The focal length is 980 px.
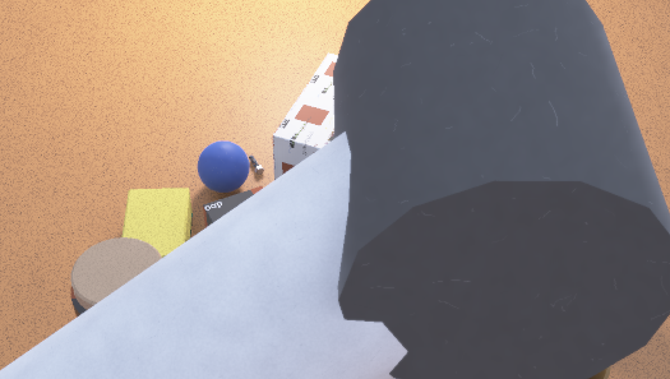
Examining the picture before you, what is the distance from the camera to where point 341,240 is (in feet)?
0.987

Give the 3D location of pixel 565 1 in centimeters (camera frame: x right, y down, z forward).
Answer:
(7.8, -6.3, 33.3)

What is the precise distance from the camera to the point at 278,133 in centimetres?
101.2

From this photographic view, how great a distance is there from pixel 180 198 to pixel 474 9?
739 millimetres

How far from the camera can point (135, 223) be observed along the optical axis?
3.269 ft

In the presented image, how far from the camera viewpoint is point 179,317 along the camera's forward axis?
30.7cm

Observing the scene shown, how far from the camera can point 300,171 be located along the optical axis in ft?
1.062

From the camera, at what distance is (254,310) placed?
0.990 feet

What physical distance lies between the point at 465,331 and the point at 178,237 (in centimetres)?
70.5

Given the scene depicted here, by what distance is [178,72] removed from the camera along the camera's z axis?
4.061 ft

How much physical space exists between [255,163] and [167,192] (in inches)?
4.77

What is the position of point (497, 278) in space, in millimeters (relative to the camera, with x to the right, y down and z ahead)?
(47, 26, 289)

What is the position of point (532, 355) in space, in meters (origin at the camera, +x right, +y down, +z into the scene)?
(0.063, 0.053, 0.316)

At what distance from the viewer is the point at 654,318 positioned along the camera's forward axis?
30.3 cm

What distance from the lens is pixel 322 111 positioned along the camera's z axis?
1.037m
